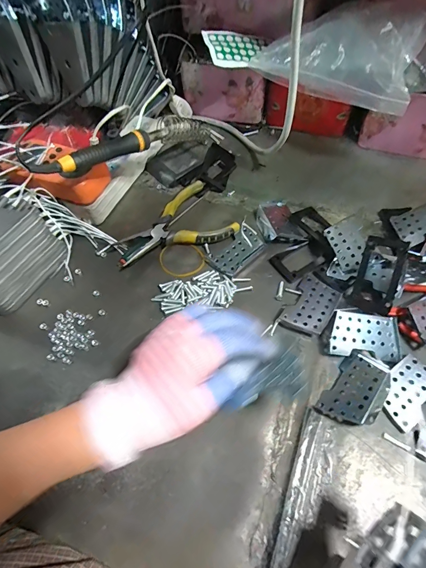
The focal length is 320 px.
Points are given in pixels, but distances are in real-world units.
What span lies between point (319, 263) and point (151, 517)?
0.31 m

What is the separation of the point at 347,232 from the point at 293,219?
71 millimetres

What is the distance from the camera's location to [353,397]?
298 mm

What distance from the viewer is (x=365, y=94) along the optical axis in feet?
1.32

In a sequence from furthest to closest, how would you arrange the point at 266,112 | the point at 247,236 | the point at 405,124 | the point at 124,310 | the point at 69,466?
the point at 266,112 > the point at 405,124 > the point at 247,236 > the point at 124,310 > the point at 69,466

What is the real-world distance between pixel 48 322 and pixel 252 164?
35.9 centimetres

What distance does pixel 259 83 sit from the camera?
48.8cm

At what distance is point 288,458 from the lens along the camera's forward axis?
28.8cm

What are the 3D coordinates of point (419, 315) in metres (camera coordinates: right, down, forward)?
(0.214, 0.033, 0.334)

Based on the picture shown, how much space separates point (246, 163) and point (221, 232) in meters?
0.15

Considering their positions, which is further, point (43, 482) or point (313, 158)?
point (313, 158)

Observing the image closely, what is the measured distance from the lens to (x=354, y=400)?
0.968ft

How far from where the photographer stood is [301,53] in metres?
0.42

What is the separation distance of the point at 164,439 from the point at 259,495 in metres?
0.11

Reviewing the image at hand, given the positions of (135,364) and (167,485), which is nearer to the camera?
(135,364)

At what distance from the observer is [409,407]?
0.30 meters

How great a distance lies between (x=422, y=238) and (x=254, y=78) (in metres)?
0.33

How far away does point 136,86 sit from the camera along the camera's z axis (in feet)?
1.67

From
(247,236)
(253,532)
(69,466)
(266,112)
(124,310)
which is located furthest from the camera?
(266,112)

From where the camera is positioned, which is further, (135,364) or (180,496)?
(180,496)

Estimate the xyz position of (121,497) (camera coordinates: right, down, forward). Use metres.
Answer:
(-0.077, 0.181, 0.273)

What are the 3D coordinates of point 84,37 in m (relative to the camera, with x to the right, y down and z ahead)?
(-0.158, -0.304, 0.398)

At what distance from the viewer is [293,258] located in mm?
396
